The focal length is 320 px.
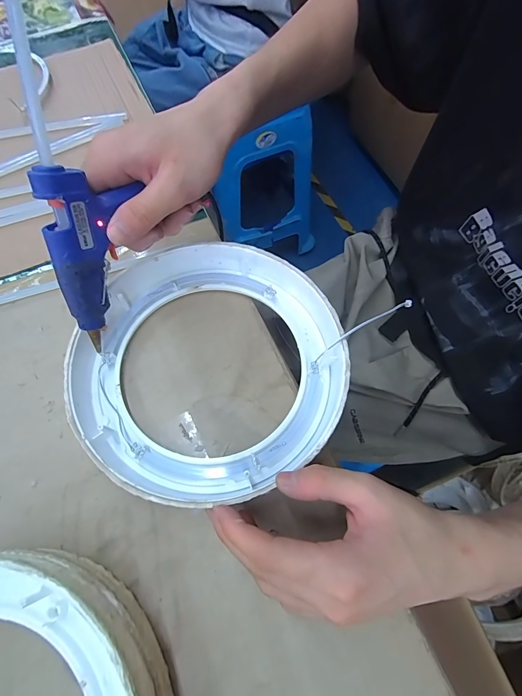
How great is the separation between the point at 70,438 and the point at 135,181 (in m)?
0.203

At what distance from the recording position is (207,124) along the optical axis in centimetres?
23.0

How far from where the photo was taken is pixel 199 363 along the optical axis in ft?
0.929

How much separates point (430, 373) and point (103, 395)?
0.358 m

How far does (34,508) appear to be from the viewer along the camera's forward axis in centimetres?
23.0

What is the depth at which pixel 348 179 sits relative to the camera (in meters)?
1.470

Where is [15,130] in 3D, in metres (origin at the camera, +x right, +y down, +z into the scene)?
(-0.300, -0.260, 0.393)

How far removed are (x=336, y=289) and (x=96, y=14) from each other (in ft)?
1.911

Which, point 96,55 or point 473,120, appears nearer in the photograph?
point 473,120

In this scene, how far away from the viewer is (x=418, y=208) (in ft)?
1.217

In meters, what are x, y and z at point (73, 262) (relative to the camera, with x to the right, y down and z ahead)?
(-0.131, -0.058, 0.223)

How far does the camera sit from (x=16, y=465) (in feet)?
0.799

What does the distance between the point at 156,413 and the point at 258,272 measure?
159 millimetres

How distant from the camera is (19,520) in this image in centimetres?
22.6

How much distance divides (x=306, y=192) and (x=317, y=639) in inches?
46.36

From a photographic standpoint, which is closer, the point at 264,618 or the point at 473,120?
the point at 264,618

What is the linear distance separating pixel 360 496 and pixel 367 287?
0.269 meters

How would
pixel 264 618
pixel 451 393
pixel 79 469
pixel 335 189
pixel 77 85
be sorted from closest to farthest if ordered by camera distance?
pixel 264 618, pixel 79 469, pixel 451 393, pixel 77 85, pixel 335 189

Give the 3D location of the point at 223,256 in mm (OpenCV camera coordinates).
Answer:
(-37, -84, 308)

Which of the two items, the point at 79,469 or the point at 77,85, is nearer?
the point at 79,469

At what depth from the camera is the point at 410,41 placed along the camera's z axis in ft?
0.969

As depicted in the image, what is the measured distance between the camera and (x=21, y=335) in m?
0.291

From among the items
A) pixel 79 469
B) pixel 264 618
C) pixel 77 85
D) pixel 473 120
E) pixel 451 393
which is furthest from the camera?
pixel 77 85
